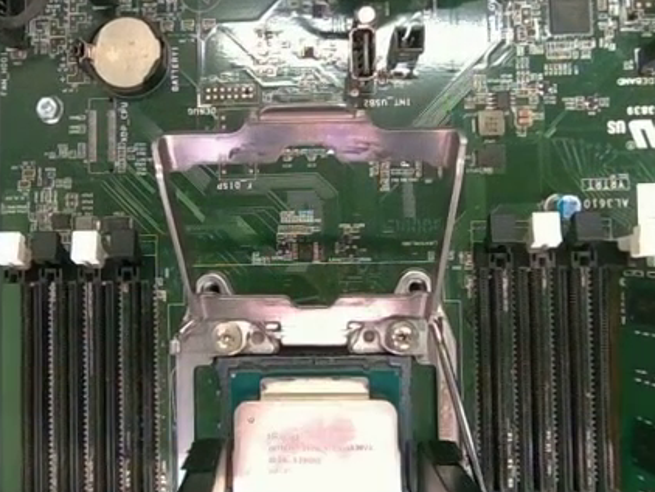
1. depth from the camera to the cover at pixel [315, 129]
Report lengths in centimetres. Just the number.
17.0
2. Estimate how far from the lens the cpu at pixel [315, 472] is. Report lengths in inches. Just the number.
6.2
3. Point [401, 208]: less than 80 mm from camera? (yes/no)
no
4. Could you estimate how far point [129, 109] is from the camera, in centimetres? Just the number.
17.0
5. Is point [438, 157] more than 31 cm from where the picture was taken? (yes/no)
no
